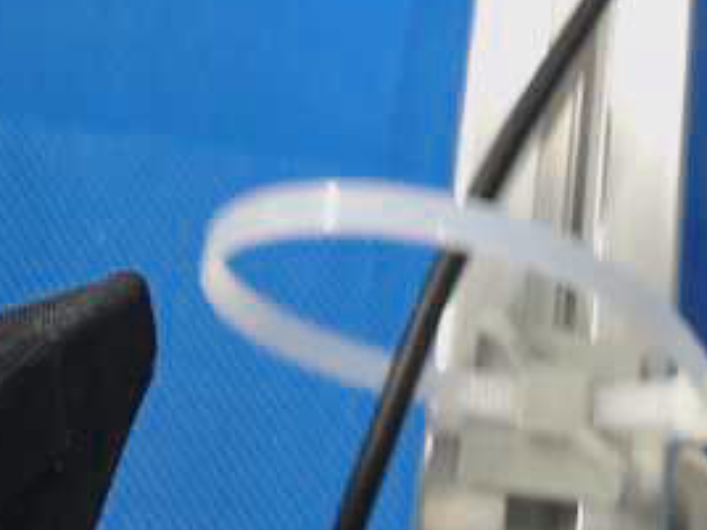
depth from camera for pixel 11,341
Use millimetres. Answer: I'd estimate 126 mm.
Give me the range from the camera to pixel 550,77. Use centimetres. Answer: It's roughly 22.5 cm from the lens.
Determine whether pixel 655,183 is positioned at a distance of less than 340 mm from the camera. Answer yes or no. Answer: yes
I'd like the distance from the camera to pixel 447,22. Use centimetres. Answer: That's 26.0 cm.
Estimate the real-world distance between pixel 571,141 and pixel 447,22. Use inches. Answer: I'd say 1.8 in.
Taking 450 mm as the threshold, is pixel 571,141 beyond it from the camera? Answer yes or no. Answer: no
